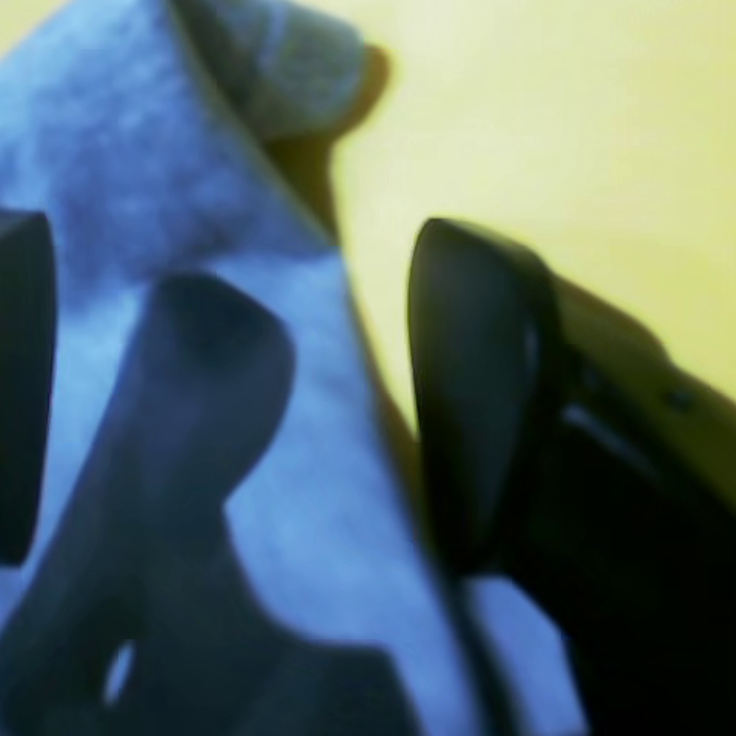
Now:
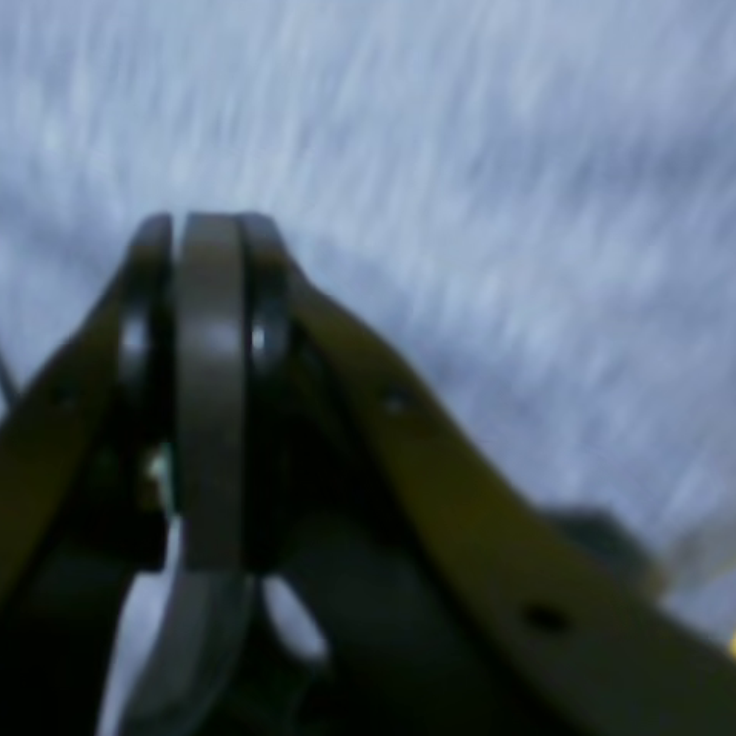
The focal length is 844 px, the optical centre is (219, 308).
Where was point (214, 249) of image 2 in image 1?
moved
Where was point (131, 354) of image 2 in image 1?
on the gripper
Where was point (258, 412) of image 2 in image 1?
moved
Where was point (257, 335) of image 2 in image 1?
moved
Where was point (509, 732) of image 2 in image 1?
on the gripper
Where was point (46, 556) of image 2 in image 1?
on the gripper
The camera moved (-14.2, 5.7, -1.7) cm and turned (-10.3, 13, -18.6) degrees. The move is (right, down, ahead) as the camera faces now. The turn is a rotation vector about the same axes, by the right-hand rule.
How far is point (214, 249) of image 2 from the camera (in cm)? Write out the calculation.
In image 1: it moved, so can't triangulate
Depth ≈ 10.4 cm
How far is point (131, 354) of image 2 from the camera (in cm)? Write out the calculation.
In image 1: it moves with the camera, so can't triangulate
Depth ≈ 9.3 cm
